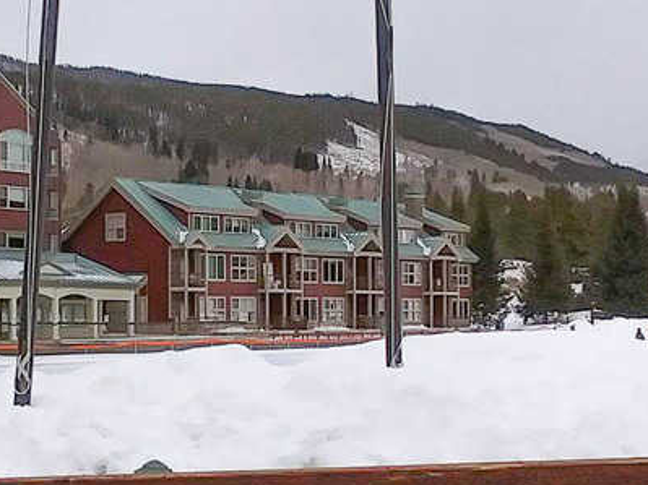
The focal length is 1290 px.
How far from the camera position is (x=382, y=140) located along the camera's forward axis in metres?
9.67

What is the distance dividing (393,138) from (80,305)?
51696 millimetres

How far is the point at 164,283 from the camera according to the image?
6577 centimetres

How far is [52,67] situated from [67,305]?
2050 inches

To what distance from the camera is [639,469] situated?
2678 millimetres

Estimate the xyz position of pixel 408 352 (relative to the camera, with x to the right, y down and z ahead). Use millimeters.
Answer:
(686, 912, 10677)

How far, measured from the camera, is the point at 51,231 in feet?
212

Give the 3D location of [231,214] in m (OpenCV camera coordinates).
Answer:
(-5.06, -1.49, 69.65)

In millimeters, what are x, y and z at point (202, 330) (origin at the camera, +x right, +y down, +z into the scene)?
(-5700, 4086, 59647)

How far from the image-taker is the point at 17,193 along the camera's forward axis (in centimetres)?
6580

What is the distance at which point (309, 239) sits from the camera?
73.4m

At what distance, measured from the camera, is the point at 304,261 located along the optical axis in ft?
237

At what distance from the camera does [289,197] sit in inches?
2980

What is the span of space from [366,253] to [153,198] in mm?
14244

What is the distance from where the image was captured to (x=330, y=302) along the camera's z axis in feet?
241
